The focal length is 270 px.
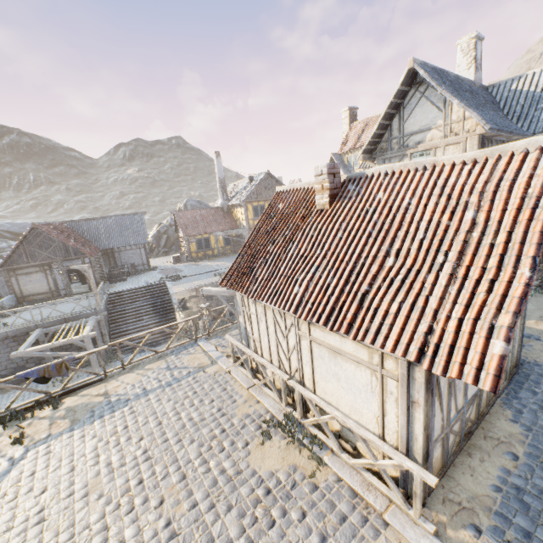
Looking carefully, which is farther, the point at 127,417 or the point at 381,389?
the point at 127,417

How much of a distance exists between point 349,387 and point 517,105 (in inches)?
611

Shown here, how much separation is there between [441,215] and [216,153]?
105 feet

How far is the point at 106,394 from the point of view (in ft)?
29.6

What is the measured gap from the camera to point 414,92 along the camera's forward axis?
429 inches

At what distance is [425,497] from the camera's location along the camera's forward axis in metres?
4.92

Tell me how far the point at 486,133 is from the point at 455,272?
25.5ft

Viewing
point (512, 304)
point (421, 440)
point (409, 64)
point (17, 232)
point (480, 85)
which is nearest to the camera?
point (512, 304)

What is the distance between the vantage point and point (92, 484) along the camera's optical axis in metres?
5.97

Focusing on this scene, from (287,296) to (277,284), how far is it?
0.70 m

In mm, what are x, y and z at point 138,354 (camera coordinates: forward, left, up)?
(18234, 8918, -5556)

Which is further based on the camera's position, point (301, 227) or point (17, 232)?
point (17, 232)

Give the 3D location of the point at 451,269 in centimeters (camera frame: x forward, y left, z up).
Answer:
(442, -293, 3)

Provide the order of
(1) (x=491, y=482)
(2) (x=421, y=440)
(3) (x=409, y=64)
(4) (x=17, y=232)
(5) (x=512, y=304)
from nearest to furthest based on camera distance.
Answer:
(5) (x=512, y=304), (2) (x=421, y=440), (1) (x=491, y=482), (3) (x=409, y=64), (4) (x=17, y=232)

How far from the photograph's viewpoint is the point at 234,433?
688 centimetres

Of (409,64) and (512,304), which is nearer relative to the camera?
(512,304)

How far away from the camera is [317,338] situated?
19.8 ft

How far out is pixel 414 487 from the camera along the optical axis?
173 inches

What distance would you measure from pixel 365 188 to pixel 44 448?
35.2 ft

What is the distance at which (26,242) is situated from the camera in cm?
2017

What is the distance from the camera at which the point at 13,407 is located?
8555mm

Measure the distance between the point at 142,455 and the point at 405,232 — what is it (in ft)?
25.9

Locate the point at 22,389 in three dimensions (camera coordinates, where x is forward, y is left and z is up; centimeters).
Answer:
(863, 792, -376)
